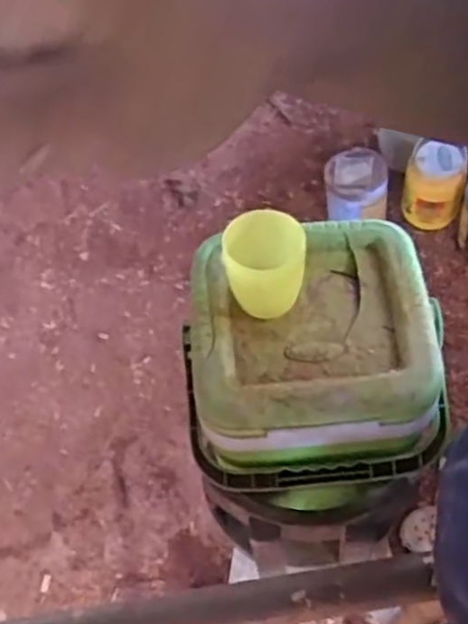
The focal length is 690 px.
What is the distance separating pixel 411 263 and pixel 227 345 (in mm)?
240

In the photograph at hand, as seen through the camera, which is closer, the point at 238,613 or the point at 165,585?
the point at 238,613

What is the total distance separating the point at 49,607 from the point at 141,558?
0.205 m

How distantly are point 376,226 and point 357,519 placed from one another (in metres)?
0.354

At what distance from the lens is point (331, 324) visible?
763mm

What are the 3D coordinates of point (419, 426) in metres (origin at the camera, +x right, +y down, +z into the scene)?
(0.200, 0.123, 0.725)

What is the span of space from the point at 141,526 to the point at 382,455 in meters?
0.881

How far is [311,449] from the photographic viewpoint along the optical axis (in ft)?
2.507

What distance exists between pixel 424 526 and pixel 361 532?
0.713 m

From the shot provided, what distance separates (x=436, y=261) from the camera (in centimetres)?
196.7

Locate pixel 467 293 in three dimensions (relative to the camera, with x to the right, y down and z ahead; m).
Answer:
(0.653, -0.053, 1.883)

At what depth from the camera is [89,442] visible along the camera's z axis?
5.606ft

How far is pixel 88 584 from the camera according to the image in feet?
4.833

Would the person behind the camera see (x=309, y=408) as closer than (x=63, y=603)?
Yes

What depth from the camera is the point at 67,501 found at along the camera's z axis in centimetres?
159.6

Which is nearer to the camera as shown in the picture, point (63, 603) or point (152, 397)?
point (63, 603)

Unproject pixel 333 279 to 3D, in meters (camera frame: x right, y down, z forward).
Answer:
(0.118, -0.038, 0.809)

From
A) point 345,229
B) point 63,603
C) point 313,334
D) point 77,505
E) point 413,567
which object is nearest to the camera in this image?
point 413,567

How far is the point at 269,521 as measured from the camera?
826 millimetres

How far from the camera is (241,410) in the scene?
70.0cm

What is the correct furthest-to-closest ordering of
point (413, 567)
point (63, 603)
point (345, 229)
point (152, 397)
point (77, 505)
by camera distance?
point (152, 397)
point (77, 505)
point (63, 603)
point (345, 229)
point (413, 567)

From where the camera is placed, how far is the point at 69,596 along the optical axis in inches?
57.33

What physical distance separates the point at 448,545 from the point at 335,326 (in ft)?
1.107
